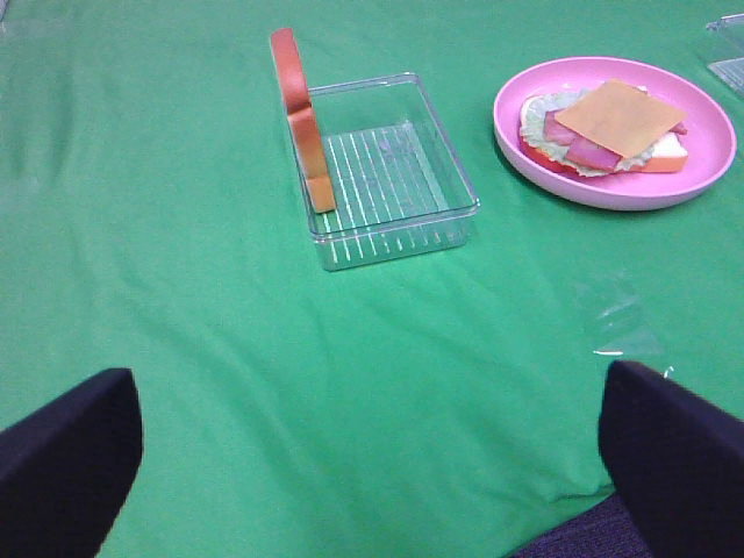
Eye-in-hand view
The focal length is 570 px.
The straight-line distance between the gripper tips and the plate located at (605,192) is 15.9 in.
